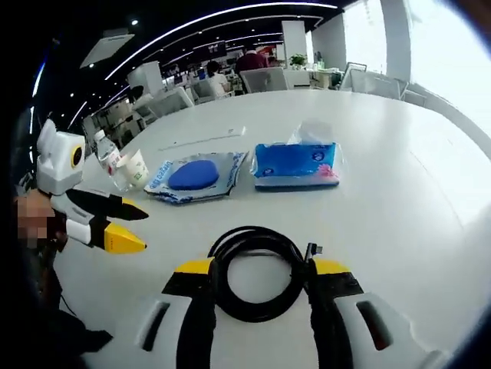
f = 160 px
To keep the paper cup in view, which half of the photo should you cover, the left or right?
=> right
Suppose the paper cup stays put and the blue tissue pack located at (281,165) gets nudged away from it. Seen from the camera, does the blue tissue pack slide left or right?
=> right
